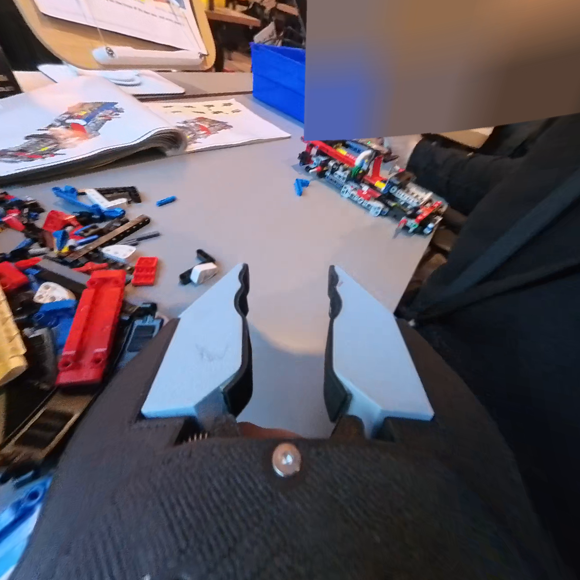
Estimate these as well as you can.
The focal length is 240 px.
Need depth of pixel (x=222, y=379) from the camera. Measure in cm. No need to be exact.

Approximately 7 centimetres.

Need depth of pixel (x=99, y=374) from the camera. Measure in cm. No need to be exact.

Approximately 15 centimetres.

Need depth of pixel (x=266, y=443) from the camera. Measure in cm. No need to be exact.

Approximately 5 centimetres.

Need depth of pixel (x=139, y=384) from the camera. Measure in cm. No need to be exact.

Approximately 7 centimetres.

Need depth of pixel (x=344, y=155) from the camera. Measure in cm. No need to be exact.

Approximately 38 centimetres.

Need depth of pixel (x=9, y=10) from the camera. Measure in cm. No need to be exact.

Approximately 111 centimetres.

